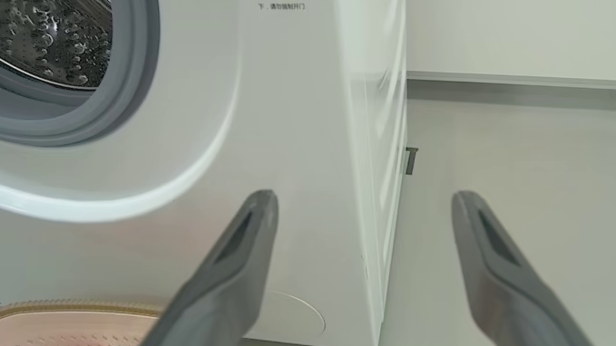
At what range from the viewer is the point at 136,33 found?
0.991 feet

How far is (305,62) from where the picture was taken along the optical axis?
0.270 meters

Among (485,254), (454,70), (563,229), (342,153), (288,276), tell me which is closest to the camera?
(485,254)

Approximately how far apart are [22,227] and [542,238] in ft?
2.084

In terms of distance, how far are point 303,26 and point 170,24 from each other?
0.316 feet

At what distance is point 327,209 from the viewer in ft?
1.151

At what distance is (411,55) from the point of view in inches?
34.03

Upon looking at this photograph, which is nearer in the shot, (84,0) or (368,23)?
(368,23)

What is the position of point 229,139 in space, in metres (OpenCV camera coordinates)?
(-0.056, -0.024, 0.324)

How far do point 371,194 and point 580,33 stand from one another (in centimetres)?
60.5

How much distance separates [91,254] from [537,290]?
0.474 meters

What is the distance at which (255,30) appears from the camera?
0.263 metres

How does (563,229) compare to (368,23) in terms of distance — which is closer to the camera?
(368,23)

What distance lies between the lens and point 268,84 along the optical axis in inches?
11.28

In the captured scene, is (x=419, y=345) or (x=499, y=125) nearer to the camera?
(x=419, y=345)

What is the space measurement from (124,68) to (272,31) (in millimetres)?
124

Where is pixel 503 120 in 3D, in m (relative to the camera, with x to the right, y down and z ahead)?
(0.380, -0.102, 0.846)

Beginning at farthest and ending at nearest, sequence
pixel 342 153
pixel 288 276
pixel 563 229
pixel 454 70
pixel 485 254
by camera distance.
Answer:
pixel 454 70
pixel 563 229
pixel 288 276
pixel 342 153
pixel 485 254

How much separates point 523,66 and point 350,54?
0.672 meters

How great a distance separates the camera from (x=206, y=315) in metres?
0.072

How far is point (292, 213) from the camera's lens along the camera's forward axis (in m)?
0.362

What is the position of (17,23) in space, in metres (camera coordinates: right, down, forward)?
(-0.351, -0.182, 0.558)

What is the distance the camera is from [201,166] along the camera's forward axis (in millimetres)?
355
